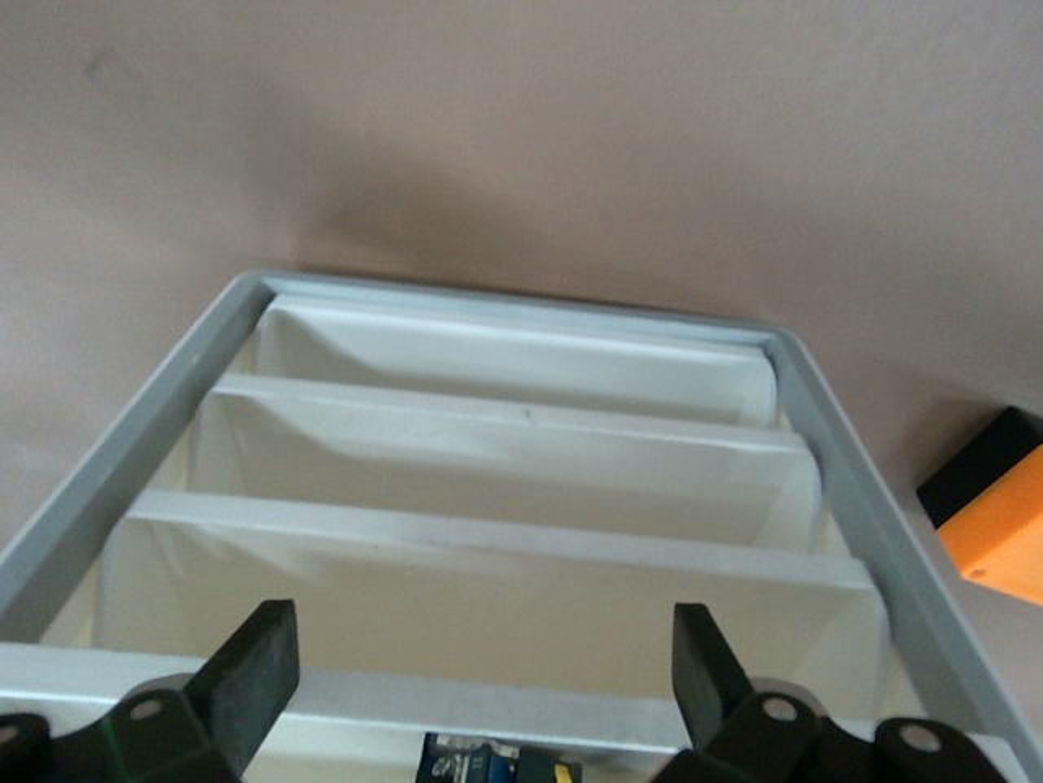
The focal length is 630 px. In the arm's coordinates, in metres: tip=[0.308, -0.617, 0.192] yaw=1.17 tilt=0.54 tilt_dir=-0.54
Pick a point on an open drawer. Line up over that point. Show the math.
Open drawer: pixel (488, 694)
Going straight down, the gripper lands at: (533, 300)
Error right in the picture ≈ 0.001 m
Error up in the picture ≈ -0.007 m
Picture right, in the arm's axes = (cos(yaw), sin(yaw)) = (cos(1.17), sin(1.17)) = (0.390, 0.921)
Picture up, in the arm's axes = (-sin(yaw), cos(yaw)) = (-0.921, 0.390)
Move = error right × picture right + error up × picture up = 0.001 × (0.390, 0.921) + (-0.007) × (-0.921, 0.390) = (0.007, -0.002) m
Target = tip + move = (0.308, -0.617) + (0.007, -0.002) = (0.315, -0.619) m
Distance to move = √(0.007² + (-0.002)²) = 0.007 m
Lined up before the move (within 0.02 m)? 0.007 < 0.02, so yes
